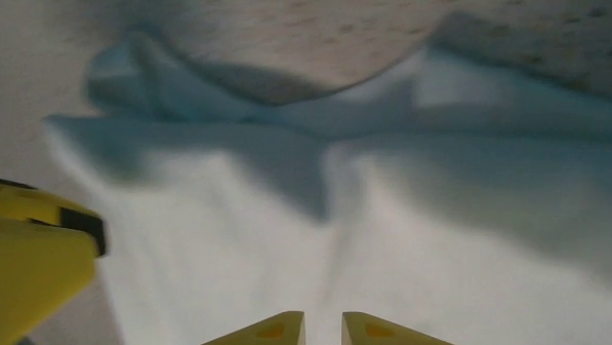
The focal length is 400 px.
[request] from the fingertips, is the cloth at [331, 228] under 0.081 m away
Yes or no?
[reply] yes
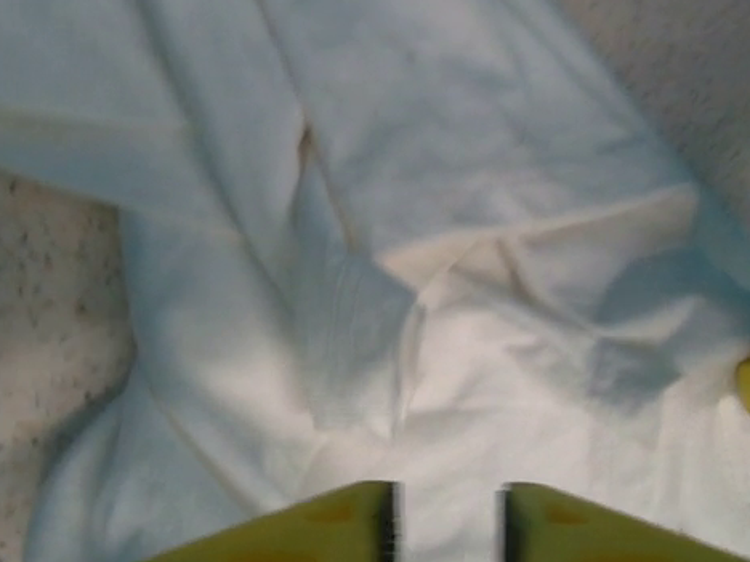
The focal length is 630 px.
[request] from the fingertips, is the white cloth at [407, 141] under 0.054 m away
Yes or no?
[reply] no
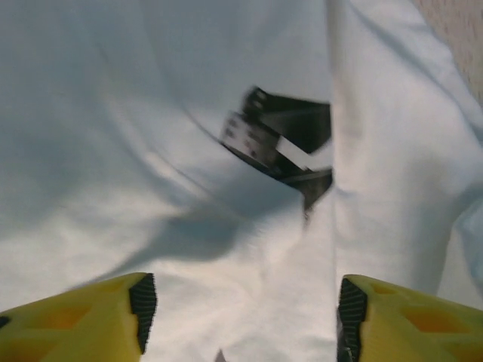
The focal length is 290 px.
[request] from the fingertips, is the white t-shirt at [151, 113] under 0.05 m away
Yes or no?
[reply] no
